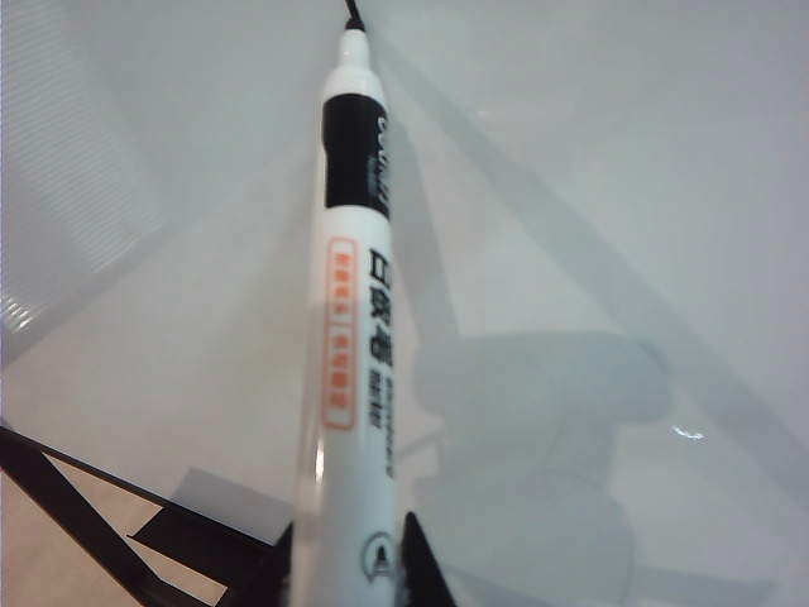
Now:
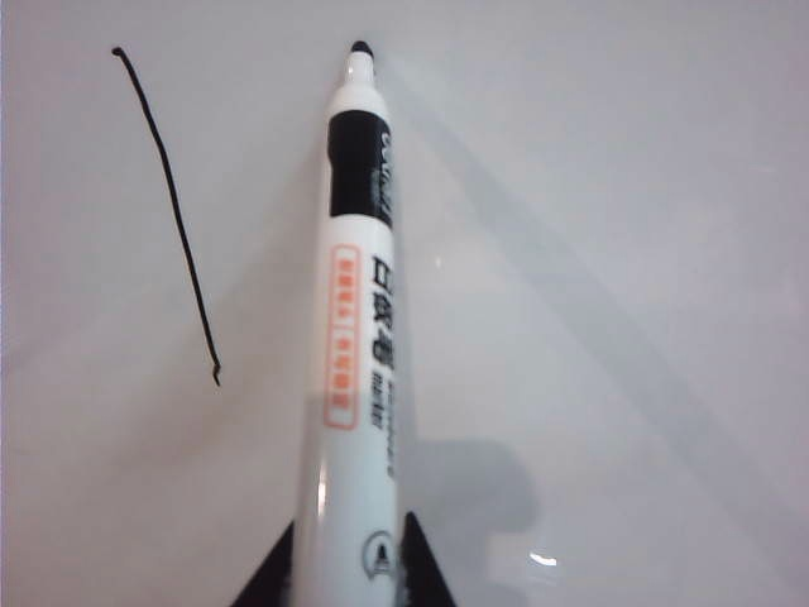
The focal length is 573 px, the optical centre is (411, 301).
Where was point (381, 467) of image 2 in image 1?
moved
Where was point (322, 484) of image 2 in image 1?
moved
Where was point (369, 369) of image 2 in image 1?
moved
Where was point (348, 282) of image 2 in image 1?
moved
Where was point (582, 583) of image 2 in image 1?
out of view
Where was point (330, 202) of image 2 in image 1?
moved
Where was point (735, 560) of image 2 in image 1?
out of view
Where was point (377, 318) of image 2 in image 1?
moved
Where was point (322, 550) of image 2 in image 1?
moved
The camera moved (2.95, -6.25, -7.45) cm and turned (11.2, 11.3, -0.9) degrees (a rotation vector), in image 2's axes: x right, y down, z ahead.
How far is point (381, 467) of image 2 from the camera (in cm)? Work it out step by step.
Match in image 1: it moved, so can't triangulate
Depth ~ 8.6 cm
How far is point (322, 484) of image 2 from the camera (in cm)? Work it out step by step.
Match in image 1: it moved, so can't triangulate
Depth ~ 8.2 cm
